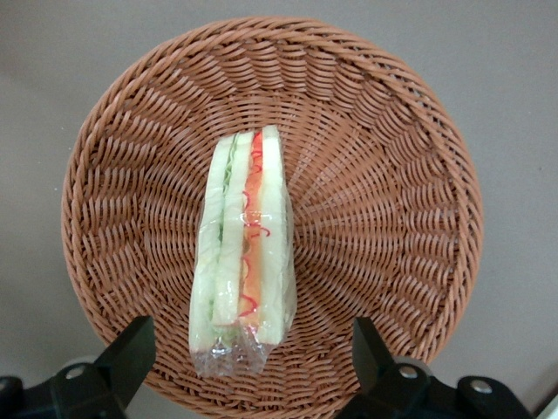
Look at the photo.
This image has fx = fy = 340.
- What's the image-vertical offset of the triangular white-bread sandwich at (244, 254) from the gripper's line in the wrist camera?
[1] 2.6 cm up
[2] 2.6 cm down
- 1
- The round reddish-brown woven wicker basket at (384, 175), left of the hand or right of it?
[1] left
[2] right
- 2
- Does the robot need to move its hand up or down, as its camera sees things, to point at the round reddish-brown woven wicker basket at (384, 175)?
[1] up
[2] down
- 1
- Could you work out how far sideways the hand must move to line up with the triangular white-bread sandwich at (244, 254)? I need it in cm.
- 0.8 cm to the left.
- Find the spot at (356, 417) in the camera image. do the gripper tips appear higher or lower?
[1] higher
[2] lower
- 1
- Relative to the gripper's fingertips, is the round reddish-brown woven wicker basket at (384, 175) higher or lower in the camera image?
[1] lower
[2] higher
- 2
